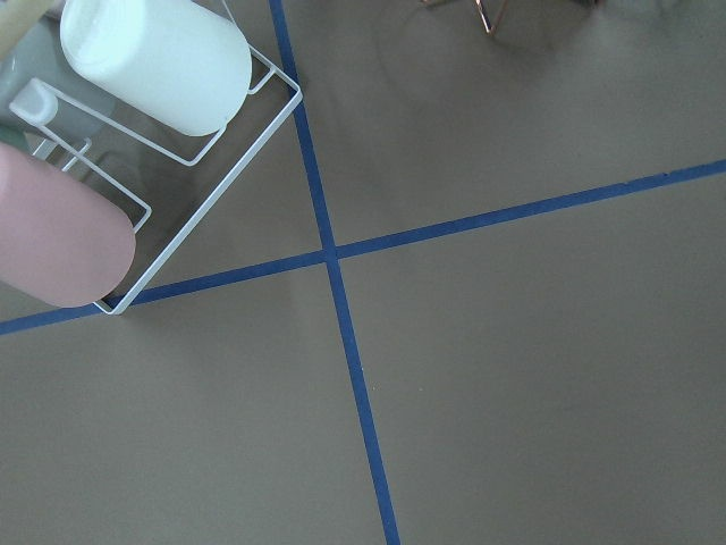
Is pixel <124, 60> set back farther from the camera than pixel <166, 153>? (yes/no) -> no
